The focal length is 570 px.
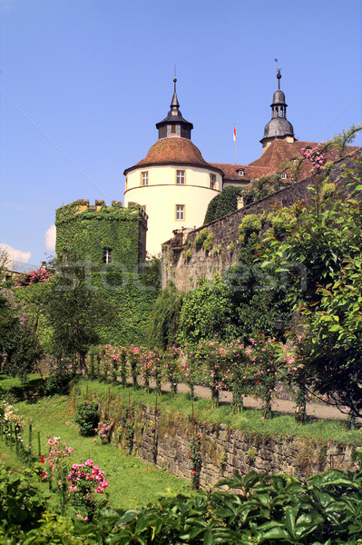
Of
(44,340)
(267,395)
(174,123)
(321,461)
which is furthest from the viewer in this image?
(174,123)

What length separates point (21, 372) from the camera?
76.8ft

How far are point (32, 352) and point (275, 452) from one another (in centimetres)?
1560

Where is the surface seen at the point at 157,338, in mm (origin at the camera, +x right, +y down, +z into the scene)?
(-1058, 2950, 25734)

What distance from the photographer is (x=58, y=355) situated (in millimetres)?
23031

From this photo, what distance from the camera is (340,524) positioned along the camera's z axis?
383 centimetres

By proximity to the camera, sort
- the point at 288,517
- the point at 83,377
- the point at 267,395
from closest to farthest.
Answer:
the point at 288,517, the point at 267,395, the point at 83,377

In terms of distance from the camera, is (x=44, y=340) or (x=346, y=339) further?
(x=44, y=340)

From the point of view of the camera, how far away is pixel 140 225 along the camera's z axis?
30.2 meters

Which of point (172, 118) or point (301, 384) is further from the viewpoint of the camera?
point (172, 118)

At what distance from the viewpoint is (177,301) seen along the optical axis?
25172 mm

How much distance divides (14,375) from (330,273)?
837 inches

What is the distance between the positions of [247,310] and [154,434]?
607 cm

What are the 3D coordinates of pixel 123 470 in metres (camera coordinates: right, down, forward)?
(-1.35, 4.69, 13.59)

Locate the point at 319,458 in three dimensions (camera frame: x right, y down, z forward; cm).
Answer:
(220, 294, 908)

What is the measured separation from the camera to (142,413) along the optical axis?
49.6ft

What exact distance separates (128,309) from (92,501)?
1939cm

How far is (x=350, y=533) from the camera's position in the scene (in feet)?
12.2

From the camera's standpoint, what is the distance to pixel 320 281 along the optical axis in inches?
318

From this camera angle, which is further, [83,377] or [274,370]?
[83,377]

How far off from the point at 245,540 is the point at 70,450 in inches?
343

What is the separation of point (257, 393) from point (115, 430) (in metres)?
5.87

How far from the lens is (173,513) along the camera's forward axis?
3984 millimetres
